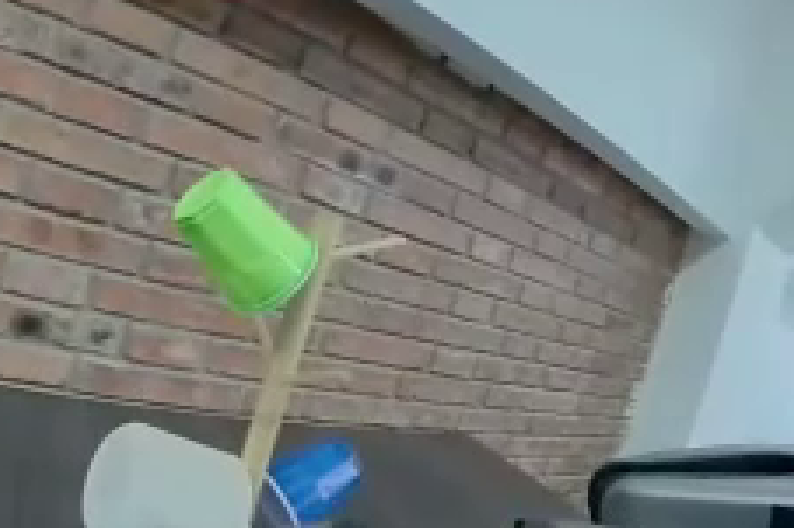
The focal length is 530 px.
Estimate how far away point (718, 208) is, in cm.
138.7
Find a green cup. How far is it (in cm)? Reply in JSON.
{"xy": [253, 253], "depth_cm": 32.2}
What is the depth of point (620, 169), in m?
1.177
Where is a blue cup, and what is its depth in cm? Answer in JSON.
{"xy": [309, 484], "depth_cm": 40.6}
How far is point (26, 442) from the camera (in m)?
0.493
